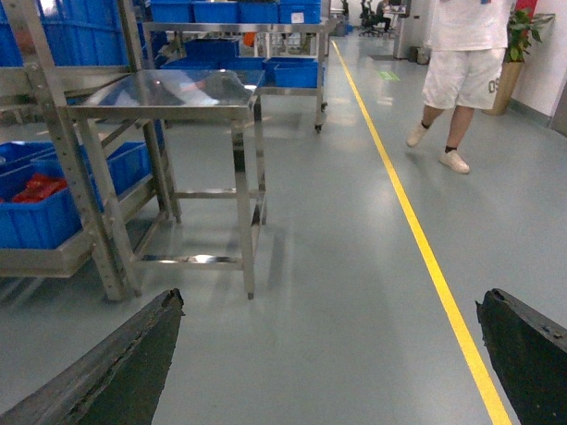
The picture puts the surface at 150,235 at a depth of 1.82 meters.
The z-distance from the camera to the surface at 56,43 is 1.35 meters.
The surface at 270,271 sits 1.67 meters from the camera.
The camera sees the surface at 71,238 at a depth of 1.28 meters.
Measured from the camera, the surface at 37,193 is 1.49 meters away.
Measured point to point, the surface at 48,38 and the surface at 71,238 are 0.72 meters apart.
